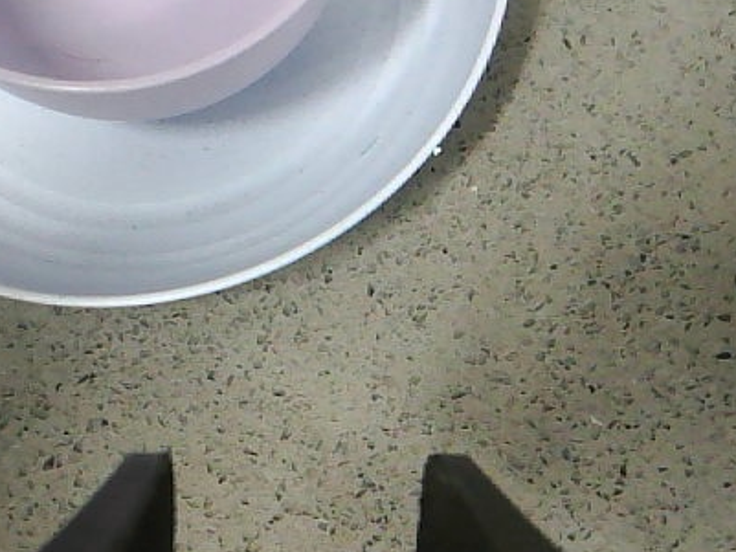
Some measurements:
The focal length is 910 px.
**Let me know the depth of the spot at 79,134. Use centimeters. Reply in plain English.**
Looking through the camera, the spot at 79,134 is about 27 cm away.

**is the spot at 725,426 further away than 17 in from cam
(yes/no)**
no

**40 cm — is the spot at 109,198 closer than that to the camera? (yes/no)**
yes

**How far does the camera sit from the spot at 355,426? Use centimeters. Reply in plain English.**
From the viewpoint of this photo, the spot at 355,426 is 24 cm away.

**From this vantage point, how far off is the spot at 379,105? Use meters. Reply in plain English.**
The range from the camera to the spot at 379,105 is 0.27 m.

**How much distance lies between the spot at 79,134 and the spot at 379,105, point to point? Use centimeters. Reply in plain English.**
A straight line from the spot at 79,134 to the spot at 379,105 would be 9 cm long.

